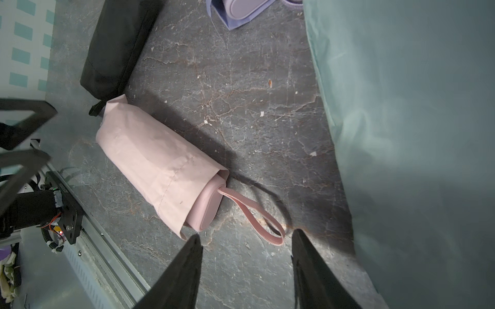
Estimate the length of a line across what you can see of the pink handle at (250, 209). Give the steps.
Physical size ≈ 5.9 cm
Edge pixels: (229, 188), (283, 242)
Apparent size = √((283 − 229)² + (242 − 188)²) = 76 px
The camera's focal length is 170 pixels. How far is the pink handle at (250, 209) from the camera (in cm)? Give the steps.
Distance from the camera = focal length × physical size / apparent size = 170 × 5.9 / 76 = 13.2 cm
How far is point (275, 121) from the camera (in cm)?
14.7
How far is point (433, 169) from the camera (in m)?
0.073
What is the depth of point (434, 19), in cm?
7.3
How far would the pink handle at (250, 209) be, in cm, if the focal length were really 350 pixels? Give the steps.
Distance from the camera = focal length × physical size / apparent size = 350 × 5.9 / 76 = 27.2 cm
